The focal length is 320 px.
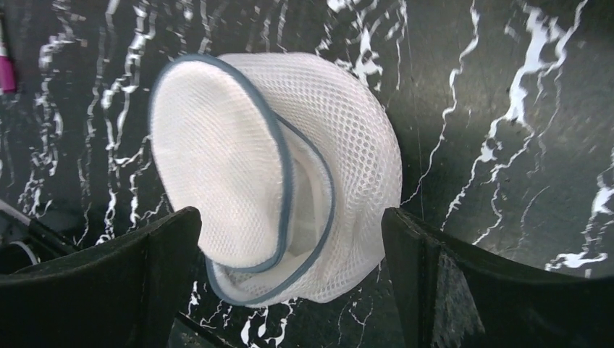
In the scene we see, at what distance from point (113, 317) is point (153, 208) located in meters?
0.262

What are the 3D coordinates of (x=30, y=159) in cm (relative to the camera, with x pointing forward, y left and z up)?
(38.7, 34.5, 2.2)

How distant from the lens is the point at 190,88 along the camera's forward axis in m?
0.200

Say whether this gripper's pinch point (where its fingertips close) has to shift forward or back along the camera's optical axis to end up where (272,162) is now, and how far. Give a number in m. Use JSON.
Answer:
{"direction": "forward", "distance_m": 0.041}

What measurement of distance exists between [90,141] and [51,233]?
150 millimetres

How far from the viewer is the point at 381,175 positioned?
0.188 meters

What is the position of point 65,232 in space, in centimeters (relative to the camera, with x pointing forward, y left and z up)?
(38.1, 29.7, -6.8)

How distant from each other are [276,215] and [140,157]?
19.1 centimetres

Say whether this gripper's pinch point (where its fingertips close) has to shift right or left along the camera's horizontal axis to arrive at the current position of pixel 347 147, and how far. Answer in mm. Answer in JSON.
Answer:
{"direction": "right", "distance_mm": 33}

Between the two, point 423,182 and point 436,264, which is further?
point 423,182

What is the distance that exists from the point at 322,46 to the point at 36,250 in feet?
1.419

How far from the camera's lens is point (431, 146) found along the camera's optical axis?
21.0 centimetres

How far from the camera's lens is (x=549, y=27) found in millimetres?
177

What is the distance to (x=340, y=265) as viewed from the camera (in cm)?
20.7

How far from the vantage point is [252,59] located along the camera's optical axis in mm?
219

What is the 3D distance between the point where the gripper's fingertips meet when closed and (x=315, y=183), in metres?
0.066

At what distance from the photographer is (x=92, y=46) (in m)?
0.318

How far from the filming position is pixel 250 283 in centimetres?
23.1

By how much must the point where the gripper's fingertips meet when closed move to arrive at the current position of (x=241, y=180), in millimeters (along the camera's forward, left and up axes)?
(56, 35, 15)

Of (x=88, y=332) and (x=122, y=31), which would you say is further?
(x=122, y=31)

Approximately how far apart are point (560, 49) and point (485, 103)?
46mm

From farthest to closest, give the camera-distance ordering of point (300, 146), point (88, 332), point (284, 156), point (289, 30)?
point (289, 30), point (300, 146), point (284, 156), point (88, 332)

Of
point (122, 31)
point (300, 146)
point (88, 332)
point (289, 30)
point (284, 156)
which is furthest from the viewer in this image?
point (122, 31)

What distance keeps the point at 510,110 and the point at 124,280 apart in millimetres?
214

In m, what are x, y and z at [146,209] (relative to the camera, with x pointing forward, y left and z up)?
(0.321, 0.165, -0.033)

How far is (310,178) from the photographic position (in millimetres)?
213

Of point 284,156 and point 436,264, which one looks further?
point 284,156
